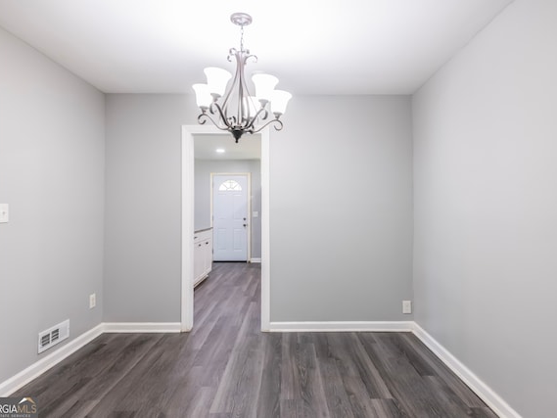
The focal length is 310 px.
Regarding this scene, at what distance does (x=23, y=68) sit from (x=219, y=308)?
9.72 feet

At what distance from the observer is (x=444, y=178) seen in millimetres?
2491

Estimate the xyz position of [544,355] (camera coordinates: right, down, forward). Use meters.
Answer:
(1.35, 0.74, 1.52)

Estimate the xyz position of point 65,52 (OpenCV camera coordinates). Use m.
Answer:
(-1.62, -1.19, 2.41)

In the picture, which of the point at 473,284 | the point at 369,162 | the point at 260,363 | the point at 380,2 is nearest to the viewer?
the point at 380,2

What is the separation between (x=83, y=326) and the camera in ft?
9.56

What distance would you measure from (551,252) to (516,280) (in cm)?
30

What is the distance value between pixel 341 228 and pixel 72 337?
8.64 feet

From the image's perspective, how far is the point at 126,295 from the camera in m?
3.17

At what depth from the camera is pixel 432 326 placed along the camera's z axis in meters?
2.71

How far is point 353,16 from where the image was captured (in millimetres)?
1884

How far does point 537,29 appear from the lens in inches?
61.1

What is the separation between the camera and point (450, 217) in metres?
2.40

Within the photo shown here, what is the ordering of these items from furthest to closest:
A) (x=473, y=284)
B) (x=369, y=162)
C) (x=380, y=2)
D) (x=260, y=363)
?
1. (x=369, y=162)
2. (x=260, y=363)
3. (x=473, y=284)
4. (x=380, y=2)

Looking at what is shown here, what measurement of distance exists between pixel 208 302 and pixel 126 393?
1996 mm

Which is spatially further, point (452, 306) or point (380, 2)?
point (452, 306)

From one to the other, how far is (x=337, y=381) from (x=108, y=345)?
2.09m

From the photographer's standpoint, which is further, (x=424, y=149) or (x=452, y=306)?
(x=424, y=149)

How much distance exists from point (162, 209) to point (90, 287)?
98cm

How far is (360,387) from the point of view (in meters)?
2.13

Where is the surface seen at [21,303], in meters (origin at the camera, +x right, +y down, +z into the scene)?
(-1.81, 0.67, 2.25)

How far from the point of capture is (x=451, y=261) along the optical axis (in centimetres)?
238
